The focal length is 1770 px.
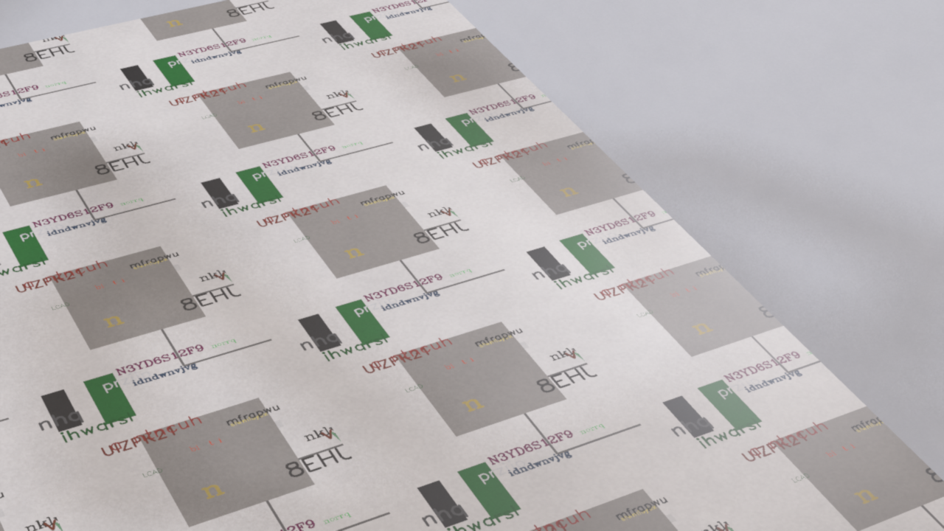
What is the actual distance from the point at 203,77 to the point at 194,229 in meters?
0.06

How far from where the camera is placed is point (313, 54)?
1.366 feet

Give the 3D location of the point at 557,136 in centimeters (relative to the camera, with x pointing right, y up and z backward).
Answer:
(1.9, 2.9, -39.3)

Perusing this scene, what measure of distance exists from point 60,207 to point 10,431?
6.7 centimetres

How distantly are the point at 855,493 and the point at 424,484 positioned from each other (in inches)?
2.96

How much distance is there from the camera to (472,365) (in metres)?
0.33

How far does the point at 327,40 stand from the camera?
422 millimetres

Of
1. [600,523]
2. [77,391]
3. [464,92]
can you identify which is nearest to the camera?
[600,523]

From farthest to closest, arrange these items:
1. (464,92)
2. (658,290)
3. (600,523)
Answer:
(464,92) > (658,290) > (600,523)

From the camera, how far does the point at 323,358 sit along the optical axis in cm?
33.0

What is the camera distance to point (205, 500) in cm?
30.0

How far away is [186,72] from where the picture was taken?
0.41 metres

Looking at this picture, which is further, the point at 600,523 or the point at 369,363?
the point at 369,363

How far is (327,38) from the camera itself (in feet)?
1.39

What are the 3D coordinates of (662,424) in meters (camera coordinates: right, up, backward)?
(0.034, -0.029, -0.320)

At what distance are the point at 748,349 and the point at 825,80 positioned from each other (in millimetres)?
122

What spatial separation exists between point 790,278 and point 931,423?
4.9 centimetres

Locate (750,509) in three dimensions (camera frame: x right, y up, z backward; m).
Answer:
(0.048, -0.042, -0.303)

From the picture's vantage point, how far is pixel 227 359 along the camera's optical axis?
32.9 centimetres

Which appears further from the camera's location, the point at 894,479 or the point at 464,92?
the point at 464,92

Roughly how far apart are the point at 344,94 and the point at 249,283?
7.2 cm

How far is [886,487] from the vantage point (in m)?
0.31

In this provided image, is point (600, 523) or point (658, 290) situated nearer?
point (600, 523)
